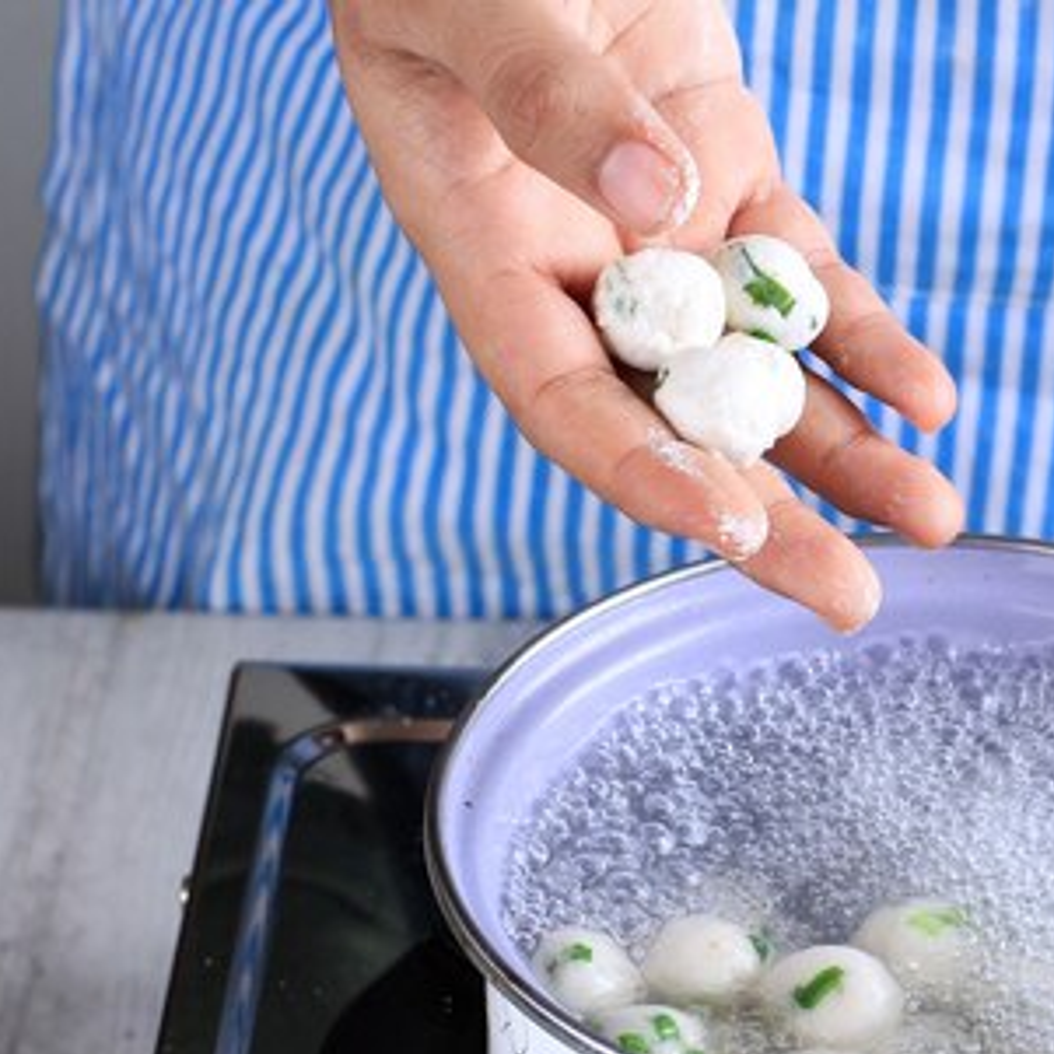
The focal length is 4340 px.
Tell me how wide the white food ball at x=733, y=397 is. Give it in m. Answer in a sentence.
The real width of the white food ball at x=733, y=397 is roughly 0.024 m.
